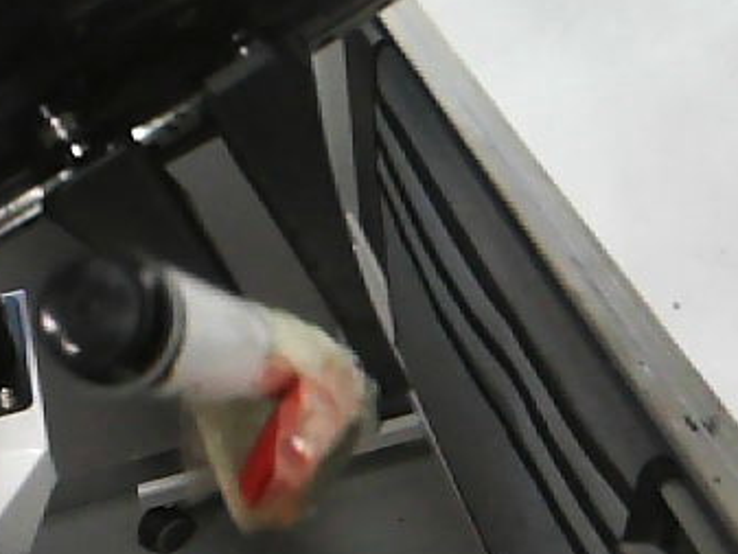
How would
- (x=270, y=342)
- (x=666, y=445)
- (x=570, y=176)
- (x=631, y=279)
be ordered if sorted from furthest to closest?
(x=570, y=176) > (x=631, y=279) > (x=666, y=445) > (x=270, y=342)

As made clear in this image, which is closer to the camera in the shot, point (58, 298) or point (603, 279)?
point (58, 298)

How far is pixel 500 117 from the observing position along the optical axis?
0.460m

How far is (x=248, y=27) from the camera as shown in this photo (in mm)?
217

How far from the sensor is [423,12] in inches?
21.04

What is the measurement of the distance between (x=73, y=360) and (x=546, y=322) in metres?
0.434

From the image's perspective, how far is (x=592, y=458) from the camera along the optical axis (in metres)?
0.521

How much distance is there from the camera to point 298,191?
0.214 metres

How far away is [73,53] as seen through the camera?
7.78 inches

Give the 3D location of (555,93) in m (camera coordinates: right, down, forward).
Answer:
(0.074, -0.073, 0.436)

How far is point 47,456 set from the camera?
47.8cm

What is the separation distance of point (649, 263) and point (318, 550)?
1.030 metres

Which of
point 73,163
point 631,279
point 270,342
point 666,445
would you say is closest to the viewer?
point 270,342

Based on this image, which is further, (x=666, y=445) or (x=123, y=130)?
(x=666, y=445)

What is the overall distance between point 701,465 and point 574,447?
221 millimetres

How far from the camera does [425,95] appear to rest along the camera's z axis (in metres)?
0.516

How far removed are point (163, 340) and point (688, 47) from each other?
29.4 cm

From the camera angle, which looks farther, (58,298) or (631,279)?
(631,279)

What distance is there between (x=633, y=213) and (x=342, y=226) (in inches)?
7.54

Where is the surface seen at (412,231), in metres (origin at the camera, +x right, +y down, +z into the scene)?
(0.031, -0.032, 0.761)

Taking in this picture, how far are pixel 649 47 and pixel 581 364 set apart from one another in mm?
171

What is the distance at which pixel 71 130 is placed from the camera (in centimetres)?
20.6

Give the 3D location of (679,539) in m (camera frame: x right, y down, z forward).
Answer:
(0.137, 0.116, 0.474)
